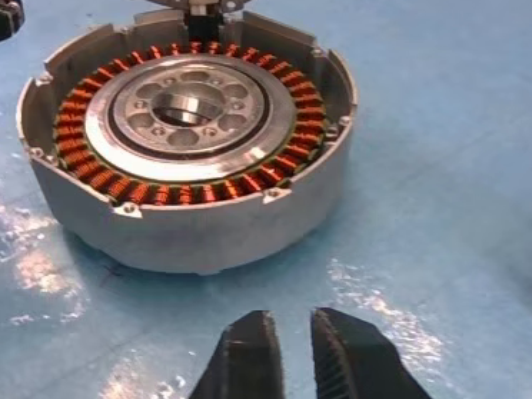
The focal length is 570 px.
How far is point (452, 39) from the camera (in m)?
0.236
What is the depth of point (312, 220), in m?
0.156
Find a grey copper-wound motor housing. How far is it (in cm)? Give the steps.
Location: (185, 135)
Opposite edges: (22, 97), (356, 97)
Span in the image = 356 - 22 = 334 px
Real span: about 9.7 cm
Depth = focal length * real span / span in the image = 570 * 9.7 / 334 = 16.6 cm
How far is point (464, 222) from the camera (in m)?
0.176
